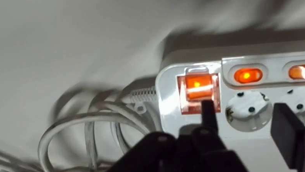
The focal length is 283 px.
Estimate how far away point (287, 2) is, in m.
0.234
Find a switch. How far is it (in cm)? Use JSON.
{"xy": [249, 75], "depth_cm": 22.3}
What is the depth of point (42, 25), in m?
0.251
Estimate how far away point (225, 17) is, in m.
0.241
